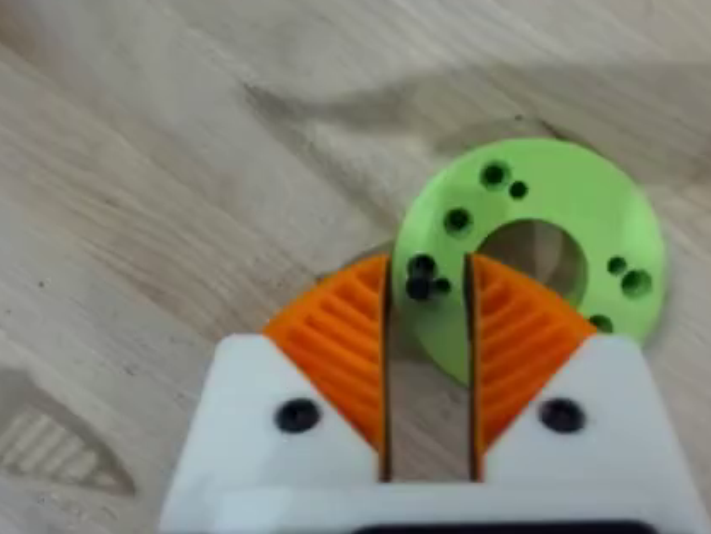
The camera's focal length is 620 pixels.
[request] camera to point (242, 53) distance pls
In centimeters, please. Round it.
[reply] 22 centimeters
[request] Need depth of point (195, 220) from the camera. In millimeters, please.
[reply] 233 millimeters
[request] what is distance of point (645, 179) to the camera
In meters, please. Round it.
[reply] 0.21 meters
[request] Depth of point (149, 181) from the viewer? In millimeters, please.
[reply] 233 millimeters
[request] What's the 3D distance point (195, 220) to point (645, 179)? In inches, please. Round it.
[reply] 6 inches
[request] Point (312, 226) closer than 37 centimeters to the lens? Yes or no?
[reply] Yes
